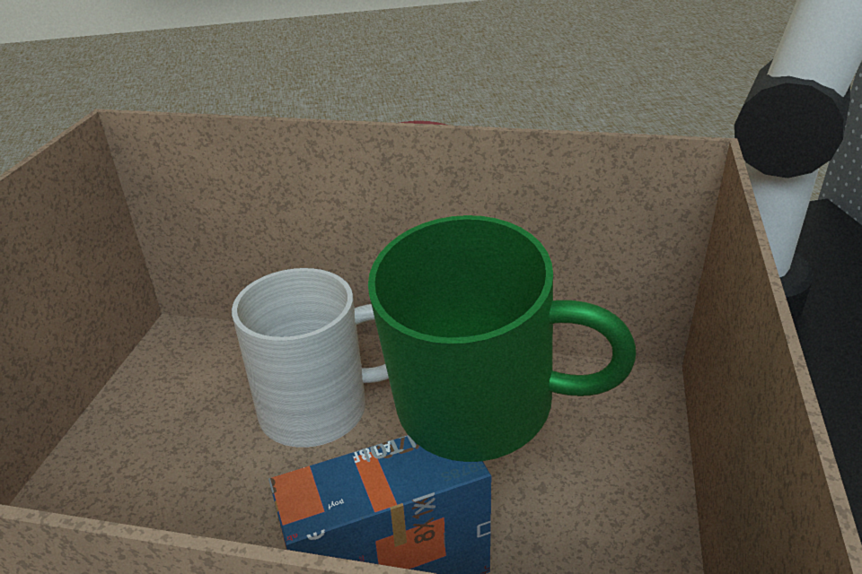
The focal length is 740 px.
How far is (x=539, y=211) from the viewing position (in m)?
0.462

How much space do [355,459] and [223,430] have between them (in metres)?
0.159

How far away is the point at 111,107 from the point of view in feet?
11.287

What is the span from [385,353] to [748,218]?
0.601ft

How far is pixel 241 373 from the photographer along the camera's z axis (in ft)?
1.710

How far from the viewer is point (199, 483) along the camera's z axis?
443mm

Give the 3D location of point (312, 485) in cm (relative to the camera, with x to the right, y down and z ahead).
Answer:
(-5.4, 9.1, 34.1)

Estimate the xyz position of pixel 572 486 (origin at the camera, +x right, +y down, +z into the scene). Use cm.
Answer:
(8.2, 11.6, 43.0)

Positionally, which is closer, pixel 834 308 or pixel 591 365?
pixel 591 365

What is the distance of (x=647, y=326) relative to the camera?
496mm

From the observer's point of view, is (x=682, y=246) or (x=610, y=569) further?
(x=682, y=246)

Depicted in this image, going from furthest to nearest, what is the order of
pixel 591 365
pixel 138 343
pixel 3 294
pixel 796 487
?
1. pixel 138 343
2. pixel 591 365
3. pixel 3 294
4. pixel 796 487

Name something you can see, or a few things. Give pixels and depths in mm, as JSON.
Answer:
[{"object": "mug", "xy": [306, 368], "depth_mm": 426}]

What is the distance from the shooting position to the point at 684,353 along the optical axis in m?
0.503

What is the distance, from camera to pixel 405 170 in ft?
1.523

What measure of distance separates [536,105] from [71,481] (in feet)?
9.971

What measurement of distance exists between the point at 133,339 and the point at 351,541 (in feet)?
0.959

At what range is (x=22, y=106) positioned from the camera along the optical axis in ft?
11.460
